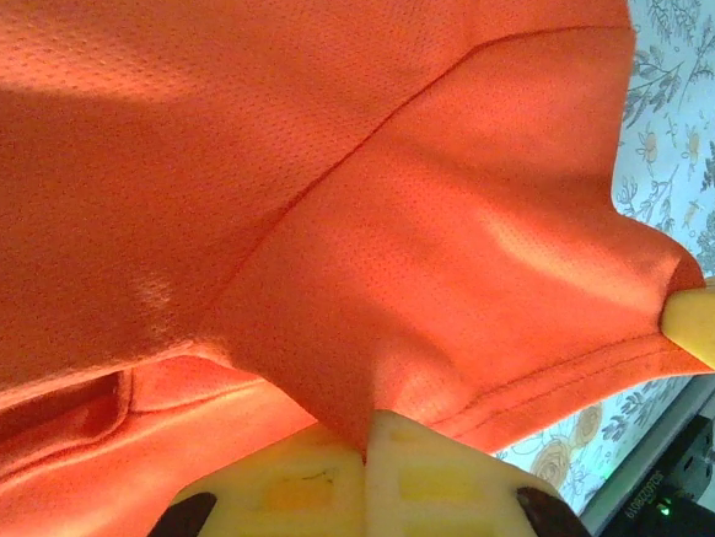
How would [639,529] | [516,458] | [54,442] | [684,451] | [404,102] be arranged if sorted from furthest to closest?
[684,451] → [639,529] → [516,458] → [404,102] → [54,442]

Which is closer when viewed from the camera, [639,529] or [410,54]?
[410,54]

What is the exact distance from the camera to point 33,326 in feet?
0.296

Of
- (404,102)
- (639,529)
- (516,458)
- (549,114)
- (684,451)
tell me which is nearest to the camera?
(404,102)

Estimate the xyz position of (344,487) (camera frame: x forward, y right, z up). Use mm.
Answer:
(68, -2, -31)

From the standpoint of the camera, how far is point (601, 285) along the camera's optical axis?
0.148 metres

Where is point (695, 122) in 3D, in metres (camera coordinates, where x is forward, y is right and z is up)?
(0.294, 0.211, 0.091)

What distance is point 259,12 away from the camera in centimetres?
10.4

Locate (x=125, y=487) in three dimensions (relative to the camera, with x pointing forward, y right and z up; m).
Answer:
(0.119, -0.058, -0.055)

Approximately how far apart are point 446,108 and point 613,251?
0.224 ft

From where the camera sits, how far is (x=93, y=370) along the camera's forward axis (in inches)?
3.82

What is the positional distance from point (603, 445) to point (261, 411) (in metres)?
0.245

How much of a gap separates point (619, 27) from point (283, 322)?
150 millimetres

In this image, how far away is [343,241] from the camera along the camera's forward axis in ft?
0.379

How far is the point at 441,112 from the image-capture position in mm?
129

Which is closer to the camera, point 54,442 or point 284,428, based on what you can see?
point 54,442

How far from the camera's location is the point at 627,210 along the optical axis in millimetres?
261

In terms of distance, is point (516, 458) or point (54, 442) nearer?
point (54, 442)

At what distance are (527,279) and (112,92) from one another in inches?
4.66

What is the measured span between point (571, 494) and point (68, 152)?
0.994ft

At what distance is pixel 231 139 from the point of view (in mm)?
105

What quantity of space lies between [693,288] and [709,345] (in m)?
0.021

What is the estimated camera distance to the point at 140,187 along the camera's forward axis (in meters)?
0.098
